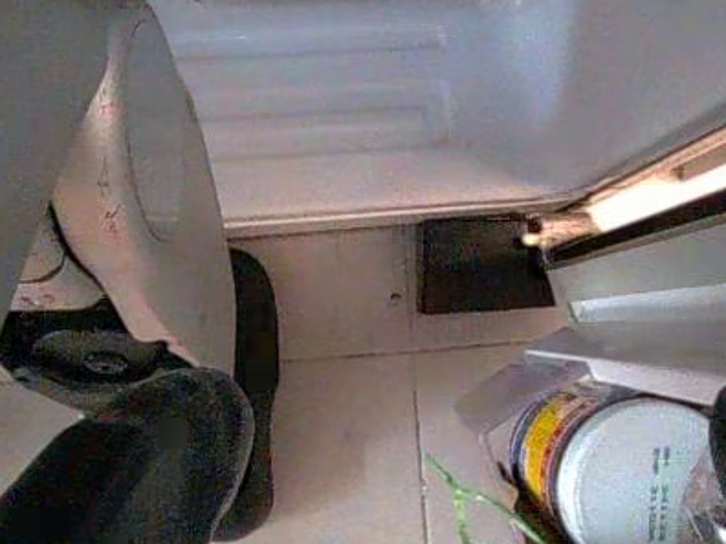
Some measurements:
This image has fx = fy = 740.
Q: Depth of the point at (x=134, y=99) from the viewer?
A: About 22.3 centimetres from the camera.
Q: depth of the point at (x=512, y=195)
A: The point at (x=512, y=195) sits about 60.6 centimetres away.
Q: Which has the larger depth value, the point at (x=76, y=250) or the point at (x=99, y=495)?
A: The point at (x=76, y=250), it's more distant.
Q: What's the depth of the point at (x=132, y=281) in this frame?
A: Around 25.5 centimetres.
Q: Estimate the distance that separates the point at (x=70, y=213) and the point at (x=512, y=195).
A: Estimated: 43.7 centimetres.
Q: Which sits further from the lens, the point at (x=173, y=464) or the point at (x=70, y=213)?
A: I'd go with the point at (x=70, y=213).
